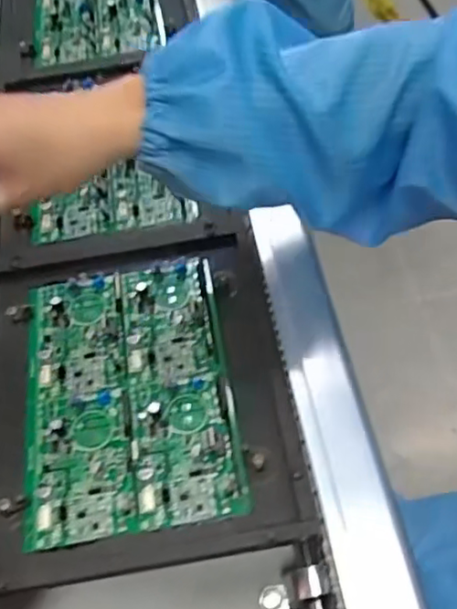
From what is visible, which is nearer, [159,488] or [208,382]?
[159,488]

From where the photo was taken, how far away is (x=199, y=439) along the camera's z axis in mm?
431

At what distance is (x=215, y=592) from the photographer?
47.8 cm

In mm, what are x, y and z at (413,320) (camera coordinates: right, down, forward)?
(396, 34, 1321)

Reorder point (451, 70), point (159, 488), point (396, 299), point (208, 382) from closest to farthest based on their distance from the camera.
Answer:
point (451, 70)
point (159, 488)
point (208, 382)
point (396, 299)

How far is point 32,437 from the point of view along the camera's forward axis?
1.459 feet

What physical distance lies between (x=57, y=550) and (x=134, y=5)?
0.627m

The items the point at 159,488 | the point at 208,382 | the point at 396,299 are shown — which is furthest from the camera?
the point at 396,299

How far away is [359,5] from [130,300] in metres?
1.878

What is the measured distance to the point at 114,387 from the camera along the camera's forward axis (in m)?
0.463

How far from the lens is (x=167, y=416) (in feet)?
1.462

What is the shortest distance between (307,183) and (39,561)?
30.1 cm

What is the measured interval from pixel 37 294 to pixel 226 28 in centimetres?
26.8

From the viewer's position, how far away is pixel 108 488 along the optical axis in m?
0.418

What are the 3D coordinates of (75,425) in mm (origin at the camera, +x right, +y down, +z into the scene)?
(-112, 88, 447)

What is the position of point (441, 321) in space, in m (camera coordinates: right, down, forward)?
(0.457, 0.038, 1.327)

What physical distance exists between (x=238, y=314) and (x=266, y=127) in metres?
0.167

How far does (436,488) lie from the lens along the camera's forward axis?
1057 mm

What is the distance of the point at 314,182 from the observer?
41.1cm

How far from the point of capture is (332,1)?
4.207ft

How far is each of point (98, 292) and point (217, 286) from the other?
100 millimetres

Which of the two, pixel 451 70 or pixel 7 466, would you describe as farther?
pixel 7 466

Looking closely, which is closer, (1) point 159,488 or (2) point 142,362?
(1) point 159,488
